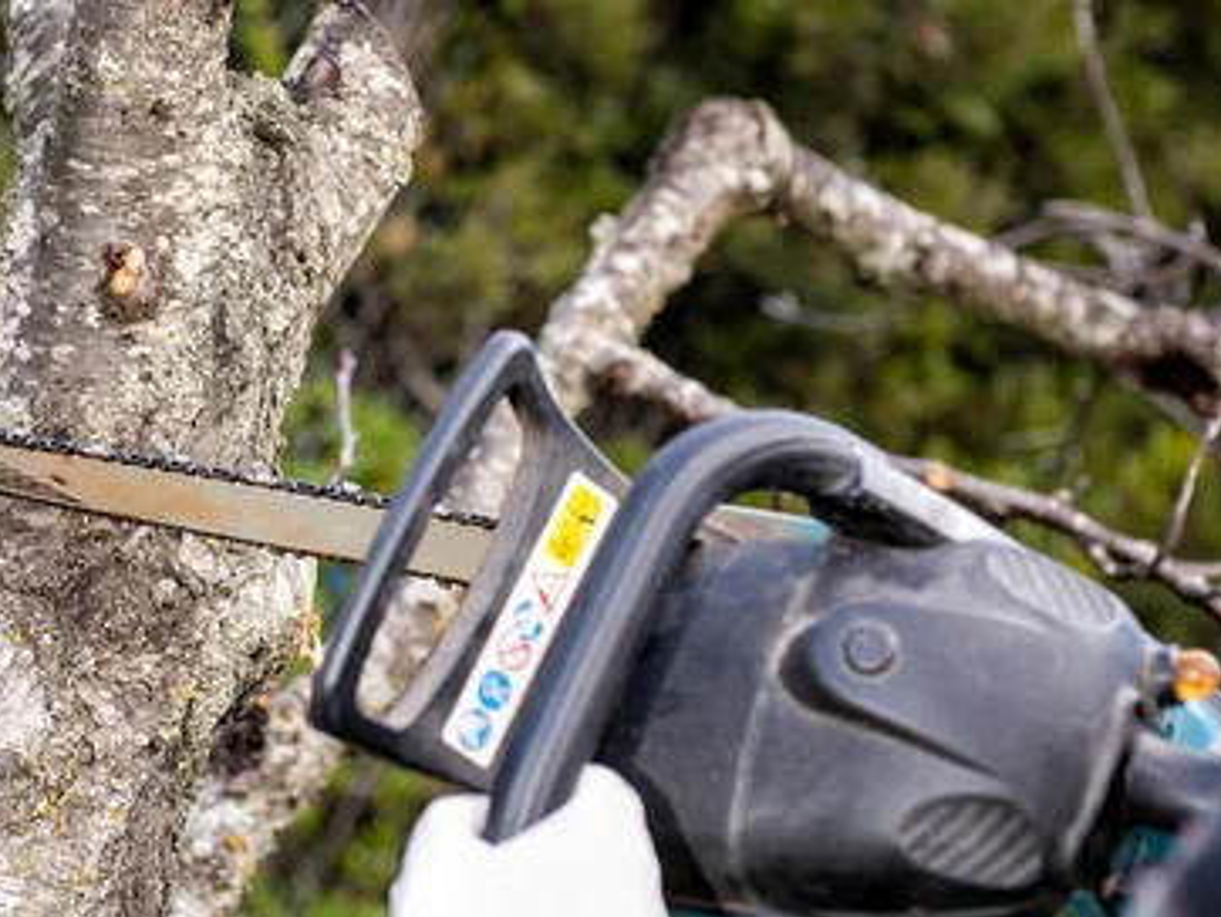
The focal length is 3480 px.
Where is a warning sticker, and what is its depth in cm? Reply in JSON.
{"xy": [527, 622], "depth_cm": 122.0}
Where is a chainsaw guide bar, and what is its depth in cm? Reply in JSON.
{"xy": [231, 497], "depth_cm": 139.7}
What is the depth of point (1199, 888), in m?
0.979
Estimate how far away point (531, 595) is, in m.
1.223
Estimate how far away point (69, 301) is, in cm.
146.8
